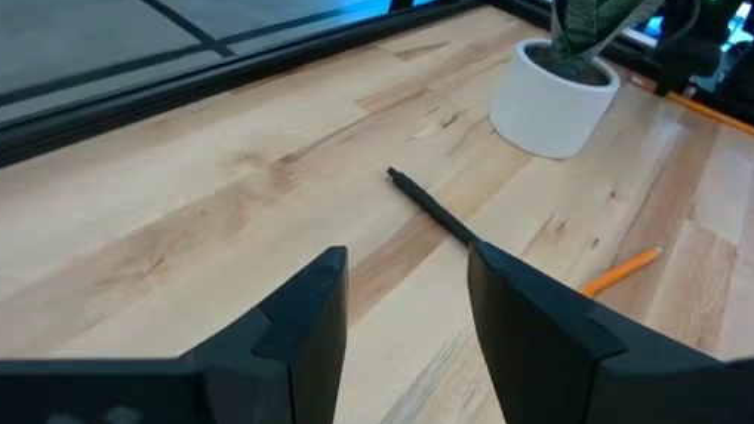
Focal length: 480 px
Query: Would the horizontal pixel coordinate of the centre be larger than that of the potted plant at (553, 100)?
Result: no
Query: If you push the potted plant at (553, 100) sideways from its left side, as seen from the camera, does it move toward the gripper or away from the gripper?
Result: away from the gripper
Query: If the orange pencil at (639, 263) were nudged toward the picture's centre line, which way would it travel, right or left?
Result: left
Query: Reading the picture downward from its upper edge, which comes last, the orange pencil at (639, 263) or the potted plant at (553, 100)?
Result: the orange pencil
